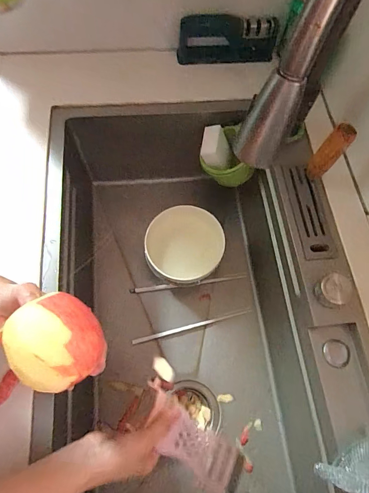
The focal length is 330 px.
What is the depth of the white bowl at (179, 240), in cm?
66.5
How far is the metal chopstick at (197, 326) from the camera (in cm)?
65.2
